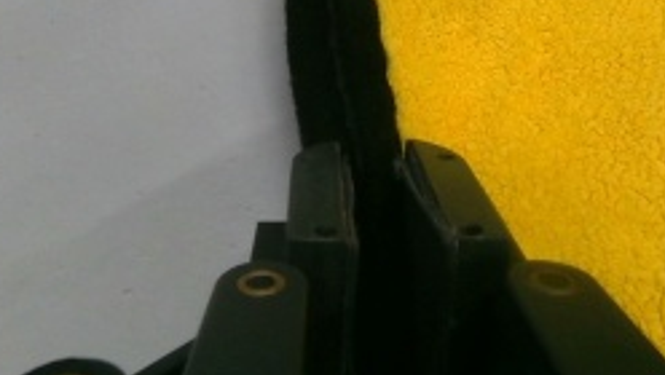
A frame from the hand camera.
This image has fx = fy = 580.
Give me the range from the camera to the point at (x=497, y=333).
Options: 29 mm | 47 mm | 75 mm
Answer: 75 mm
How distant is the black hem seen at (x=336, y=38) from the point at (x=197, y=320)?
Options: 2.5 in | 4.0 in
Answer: 2.5 in
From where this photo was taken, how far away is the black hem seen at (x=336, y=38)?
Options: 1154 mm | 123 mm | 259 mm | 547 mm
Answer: 123 mm
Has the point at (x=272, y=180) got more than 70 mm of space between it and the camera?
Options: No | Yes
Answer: Yes
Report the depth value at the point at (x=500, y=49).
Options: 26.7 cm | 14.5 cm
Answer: 14.5 cm
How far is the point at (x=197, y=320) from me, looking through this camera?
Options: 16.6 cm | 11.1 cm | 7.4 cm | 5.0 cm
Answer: 11.1 cm
